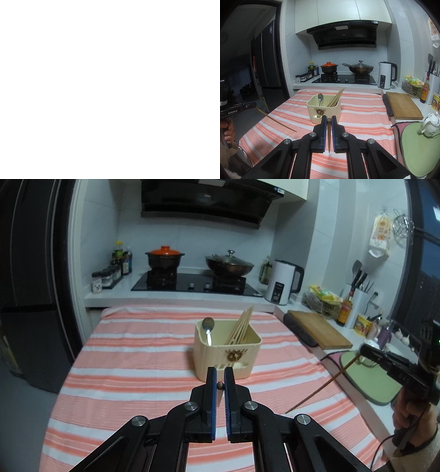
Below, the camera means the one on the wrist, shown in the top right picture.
Relative to the camera, the point at (362, 124) sits at a depth of sixteen inches.
The direct distance between the striped cloth at (364, 117) and the cream utensil holder at (324, 110) works out to ten inches.
Taking depth into account, the spoon at (320, 98) and the point at (292, 64) are thirty-one inches apart.
Taking depth into account, the point at (362, 124) and the point at (273, 93) are fifty-five inches apart.
By my estimate, the striped cloth at (364, 117) is eighteen inches from the camera.
The camera depth at the spoon at (320, 98) is twenty inches.
The distance from the camera to the cream utensil holder at (324, 110) comes out to sixteen inches.
The point at (324, 43) appears at a camera distance of forty-three inches.
